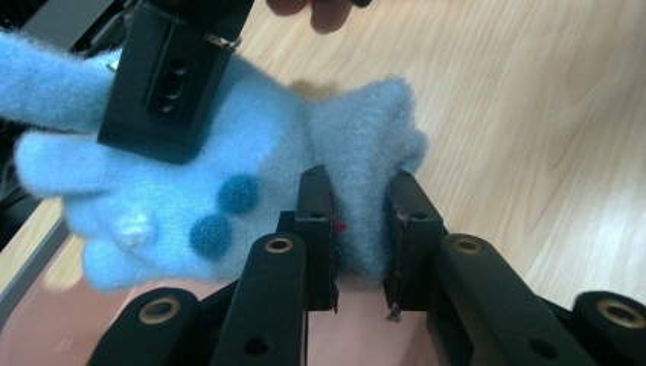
Depth to the blue glove at (229, 153), please. Report lengths in mm. Format: JSON
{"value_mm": 104}

Ranking point (358, 278) and point (404, 351) by distance from the camera, which comes out farther? Format: JSON
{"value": "point (404, 351)"}

Please report the distance between the lens and point (37, 235). Report lengths in mm. Format: JSON
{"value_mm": 373}

How far into the scene is point (84, 156), counting from the camera, in mm? Format: JSON
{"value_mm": 105}

is point (418, 83) more distant from the lens than point (457, 302)
Format: JSON
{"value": true}

How far does point (150, 260) lie from the point of view of this shot, in mm? Format: JSON
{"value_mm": 116}

What is the distance between the blue glove at (229, 153) and point (404, 351), measured point to point, in mm? Format: JSON
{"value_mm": 172}

Let me check the distance from point (37, 235) to point (358, 278). Report lengths in mm. Format: JSON
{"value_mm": 442}

